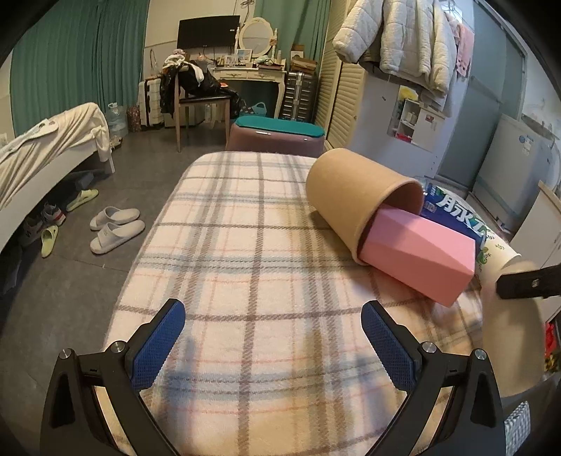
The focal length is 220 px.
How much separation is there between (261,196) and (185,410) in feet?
0.715

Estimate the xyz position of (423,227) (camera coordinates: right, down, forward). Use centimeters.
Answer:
(11.8, -1.0, 13.9)

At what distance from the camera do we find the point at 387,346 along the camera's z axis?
0.076 m

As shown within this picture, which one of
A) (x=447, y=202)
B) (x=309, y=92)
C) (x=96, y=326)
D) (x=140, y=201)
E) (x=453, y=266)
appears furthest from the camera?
(x=309, y=92)

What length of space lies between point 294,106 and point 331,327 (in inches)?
89.95

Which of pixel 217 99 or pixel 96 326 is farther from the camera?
pixel 217 99

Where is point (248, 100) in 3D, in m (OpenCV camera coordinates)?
(-0.268, -1.572, 2.059)

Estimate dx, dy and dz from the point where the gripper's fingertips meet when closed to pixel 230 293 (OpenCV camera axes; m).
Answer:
(-0.030, 0.003, 0.019)

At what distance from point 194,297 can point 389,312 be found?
0.494ft

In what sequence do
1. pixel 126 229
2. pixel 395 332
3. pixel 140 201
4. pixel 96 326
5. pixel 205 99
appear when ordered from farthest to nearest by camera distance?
pixel 205 99 → pixel 140 201 → pixel 126 229 → pixel 96 326 → pixel 395 332

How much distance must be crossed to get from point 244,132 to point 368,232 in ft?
1.946

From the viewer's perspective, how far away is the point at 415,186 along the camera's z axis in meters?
0.147

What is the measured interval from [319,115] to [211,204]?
2.193 metres

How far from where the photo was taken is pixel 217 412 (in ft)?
0.293

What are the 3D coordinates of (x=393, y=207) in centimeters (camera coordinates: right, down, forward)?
(10.3, -2.8, 16.1)

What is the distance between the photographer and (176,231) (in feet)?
0.616

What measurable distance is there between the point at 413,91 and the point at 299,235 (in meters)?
1.537

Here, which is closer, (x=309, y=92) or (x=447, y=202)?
(x=447, y=202)

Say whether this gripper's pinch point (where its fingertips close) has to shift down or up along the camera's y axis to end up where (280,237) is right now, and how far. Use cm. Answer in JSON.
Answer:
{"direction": "up", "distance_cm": 3.7}

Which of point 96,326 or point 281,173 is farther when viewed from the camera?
point 96,326

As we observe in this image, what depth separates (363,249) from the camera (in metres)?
0.163

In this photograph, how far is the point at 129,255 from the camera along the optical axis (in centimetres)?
78.3

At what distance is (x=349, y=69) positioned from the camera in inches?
46.35

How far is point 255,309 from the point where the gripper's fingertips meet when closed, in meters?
0.021

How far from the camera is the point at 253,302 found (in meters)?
0.147

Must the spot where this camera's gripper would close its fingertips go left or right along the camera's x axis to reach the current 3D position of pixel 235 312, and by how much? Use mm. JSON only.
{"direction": "left", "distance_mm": 25}

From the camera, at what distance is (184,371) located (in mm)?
104
